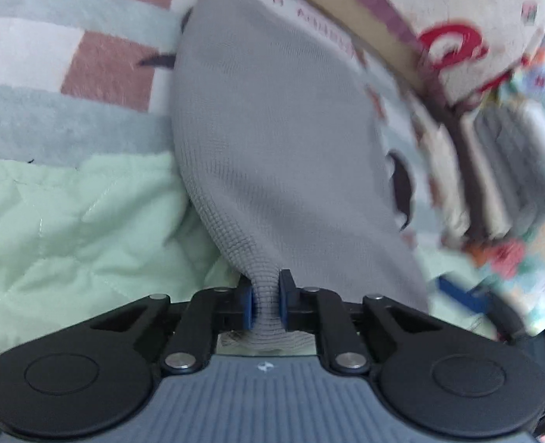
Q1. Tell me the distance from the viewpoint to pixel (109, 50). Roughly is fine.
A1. 17cm

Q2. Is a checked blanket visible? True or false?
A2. true

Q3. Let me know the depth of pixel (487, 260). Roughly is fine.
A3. 67cm

